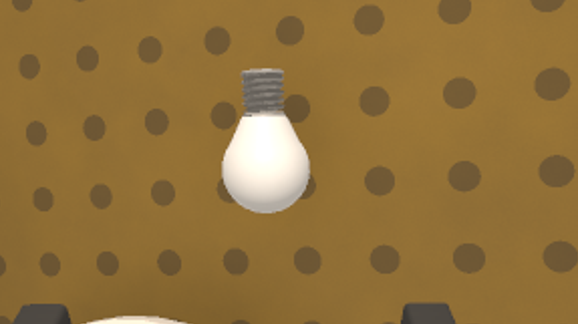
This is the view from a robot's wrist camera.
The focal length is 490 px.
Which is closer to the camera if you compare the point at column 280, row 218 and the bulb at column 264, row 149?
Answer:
the bulb at column 264, row 149
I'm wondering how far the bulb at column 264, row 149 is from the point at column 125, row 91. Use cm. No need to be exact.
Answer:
~8 centimetres
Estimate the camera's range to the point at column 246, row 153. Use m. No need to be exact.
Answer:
~0.17 metres
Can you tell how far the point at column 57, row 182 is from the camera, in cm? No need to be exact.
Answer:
~23 centimetres
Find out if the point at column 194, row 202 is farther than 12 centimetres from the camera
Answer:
yes
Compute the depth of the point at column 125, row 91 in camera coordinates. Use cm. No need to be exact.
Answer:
~22 centimetres
